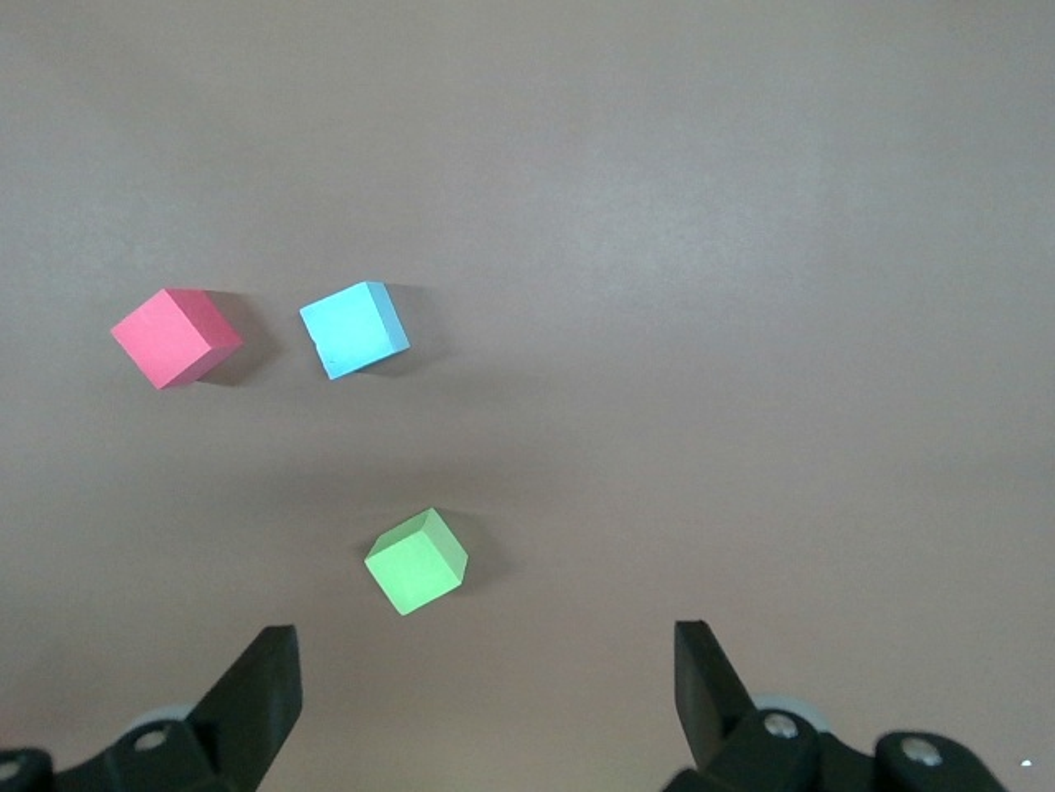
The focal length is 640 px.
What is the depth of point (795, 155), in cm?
53.2
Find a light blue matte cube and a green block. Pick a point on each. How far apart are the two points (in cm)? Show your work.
Light blue matte cube: at (353, 325), depth ~ 50.1 cm
Green block: at (416, 561), depth ~ 53.1 cm
Offset in the image plane ~ 19.8 cm
Depth offset = 53.1 - 50.1 = 3.0 cm
Total distance = sqrt(offset in the image plane**2 + depth offset**2) = sqrt(19.8**2 + 3.0**2) = 20.0 cm
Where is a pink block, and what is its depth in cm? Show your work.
Location: (177, 334)
Edges: (139, 366), (214, 307)
Apparent span = sqrt((214 - 139)**2 + (366 - 307)**2) = 95 px
Real span ~ 7.6 cm
Depth = focal length * real span / apparent span = 640 * 7.6 / 95 = 51.2 cm
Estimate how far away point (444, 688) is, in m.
0.616
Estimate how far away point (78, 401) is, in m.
0.577
